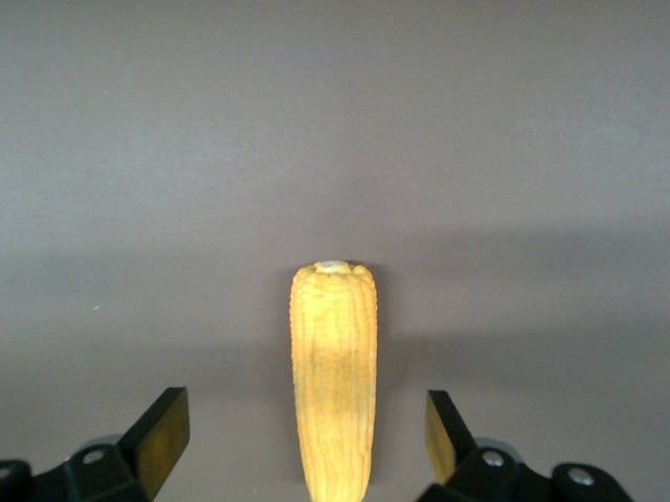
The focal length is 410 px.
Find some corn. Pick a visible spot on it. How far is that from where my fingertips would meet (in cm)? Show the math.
Where the fingertips would meet: at (311, 400), depth ≈ 16.4 cm
Corn: at (333, 293), depth ≈ 22.1 cm
Ahead = object depth − fingertip depth = 22.1 − 16.4 = 5.7 cm
Right of the fingertips ≈ 0.8 cm
Down from the fingertips ≈ -3.8 cm
Straight-line distance = √(ahead² + right² + down²) = √(5.7² + 0.8² + (-3.8)²) = 6.9 cm
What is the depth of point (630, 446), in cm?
25.9
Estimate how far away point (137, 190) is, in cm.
26.8
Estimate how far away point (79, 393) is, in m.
0.293
